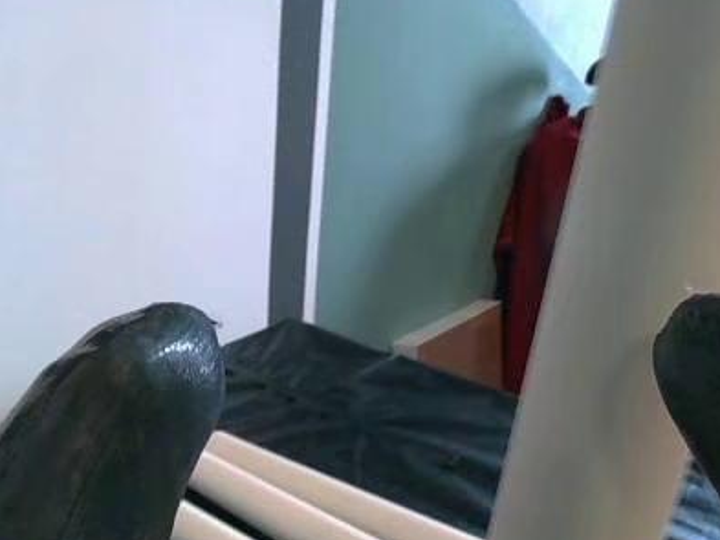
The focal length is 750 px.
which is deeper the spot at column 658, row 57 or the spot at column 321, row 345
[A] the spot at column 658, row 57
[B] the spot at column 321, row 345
B
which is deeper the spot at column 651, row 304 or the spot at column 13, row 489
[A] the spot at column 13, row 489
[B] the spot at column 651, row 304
B
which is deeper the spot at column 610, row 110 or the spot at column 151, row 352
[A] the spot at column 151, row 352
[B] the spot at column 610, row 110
B
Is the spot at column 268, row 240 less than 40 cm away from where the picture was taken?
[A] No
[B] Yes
A
